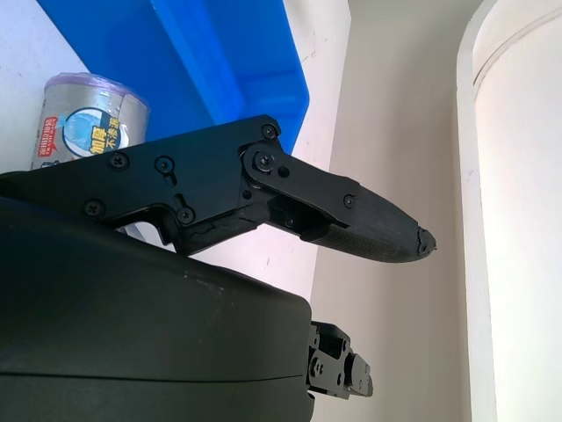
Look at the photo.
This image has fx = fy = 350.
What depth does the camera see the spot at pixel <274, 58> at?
32.1 cm.
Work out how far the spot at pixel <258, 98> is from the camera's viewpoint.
35.4 cm.
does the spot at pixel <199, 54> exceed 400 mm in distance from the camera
No.
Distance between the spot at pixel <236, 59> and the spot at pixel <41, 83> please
18.9 cm.
